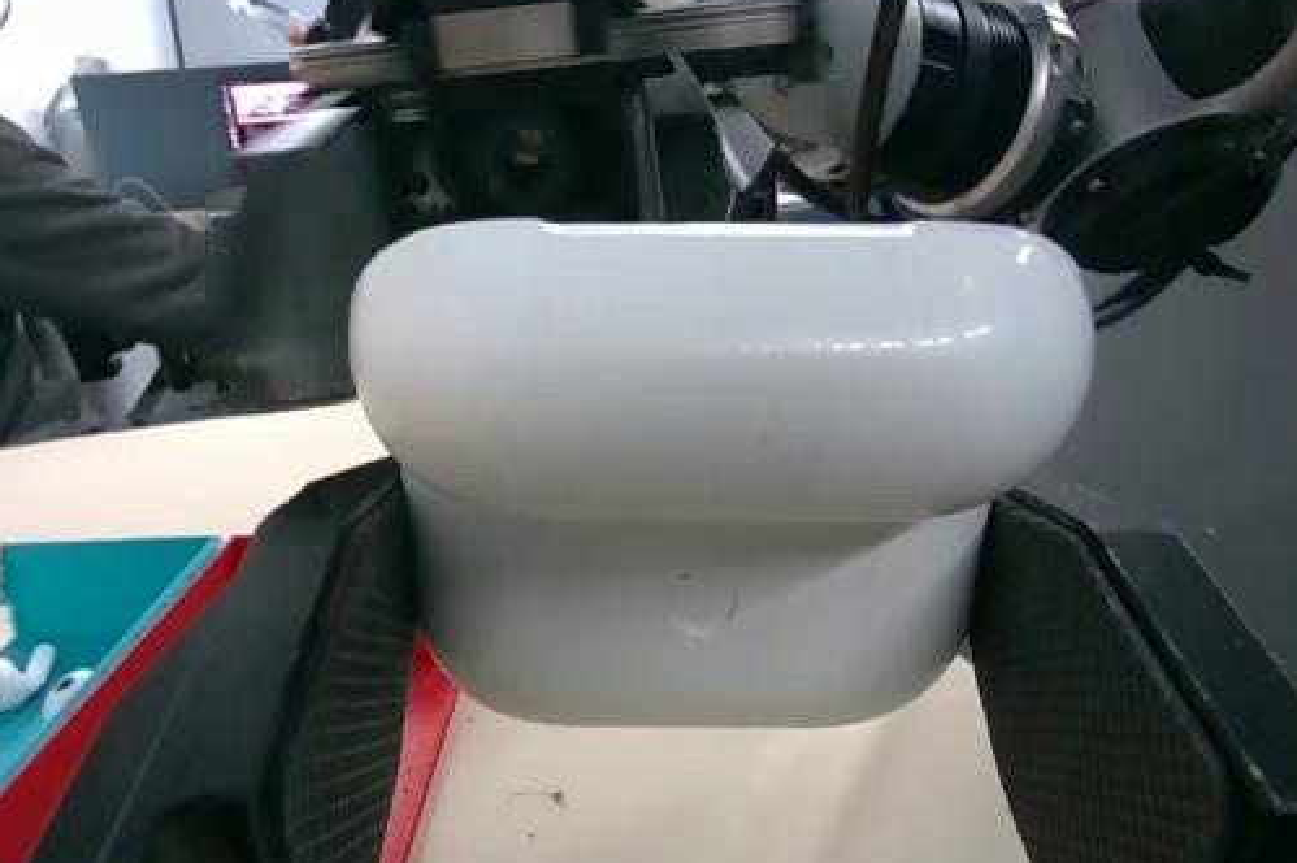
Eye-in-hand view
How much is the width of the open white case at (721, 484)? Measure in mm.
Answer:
For the open white case at (721, 484), the width is 47 millimetres.
